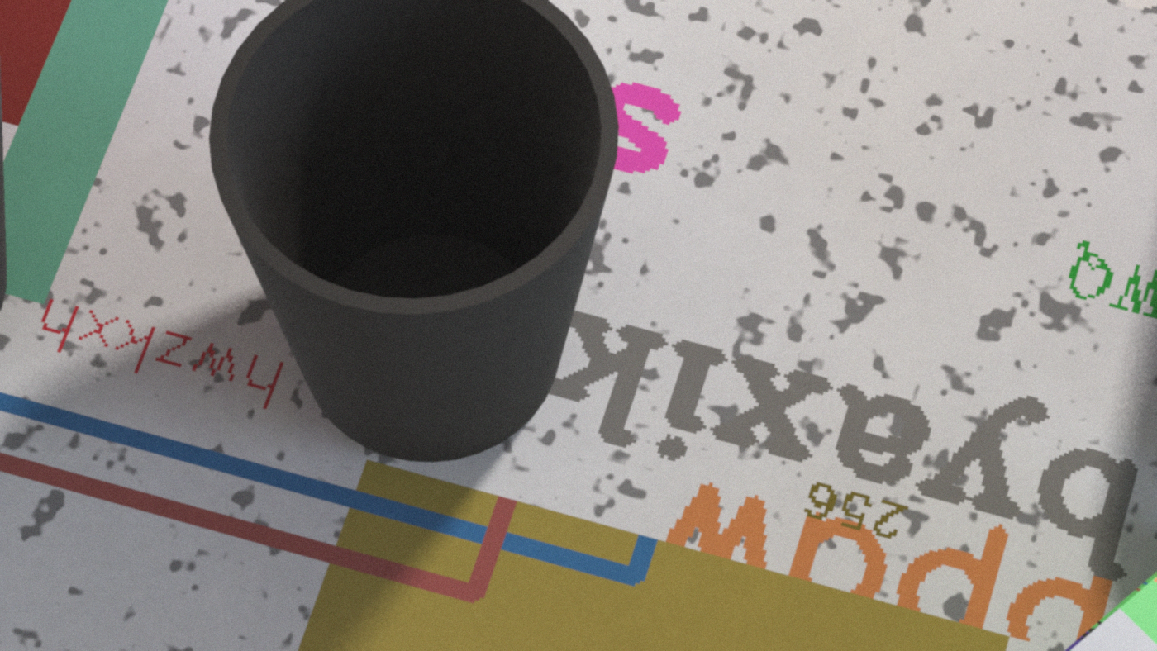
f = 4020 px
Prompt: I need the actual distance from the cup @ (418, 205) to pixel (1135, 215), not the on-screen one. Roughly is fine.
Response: 14 cm

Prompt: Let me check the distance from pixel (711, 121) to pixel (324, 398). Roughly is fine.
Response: 10 cm

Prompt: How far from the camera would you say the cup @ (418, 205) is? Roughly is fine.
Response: 76 cm

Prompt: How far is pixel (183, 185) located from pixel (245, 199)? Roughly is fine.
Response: 8 cm

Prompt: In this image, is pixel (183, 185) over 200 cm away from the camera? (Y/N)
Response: N

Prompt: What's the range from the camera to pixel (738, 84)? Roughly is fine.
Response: 79 cm

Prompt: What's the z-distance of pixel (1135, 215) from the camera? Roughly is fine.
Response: 78 cm

